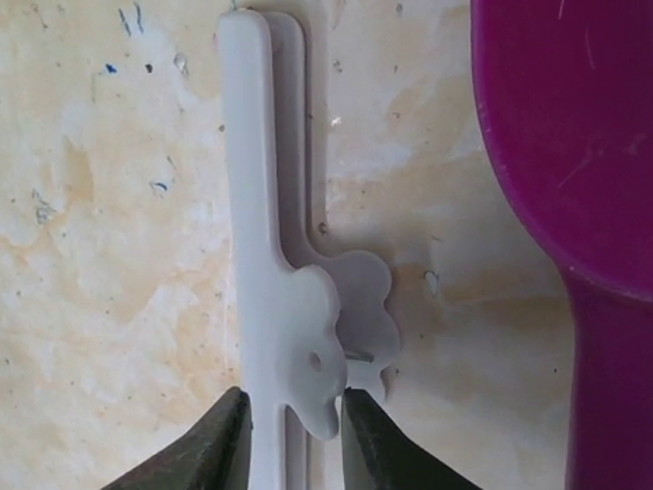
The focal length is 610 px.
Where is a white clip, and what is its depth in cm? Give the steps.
Position in the image: (320, 340)
Edges: (236, 274), (385, 264)
Span in pixels = sqrt((385 - 236)^2 + (274 - 264)^2) = 149 px
True span ≈ 3.8 cm
Distance from the camera = focal length * true span / span in pixels = 610 * 3.8 / 149 = 15.6 cm
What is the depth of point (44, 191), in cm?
20.3
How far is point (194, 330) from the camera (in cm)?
19.1
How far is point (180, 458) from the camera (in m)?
0.098
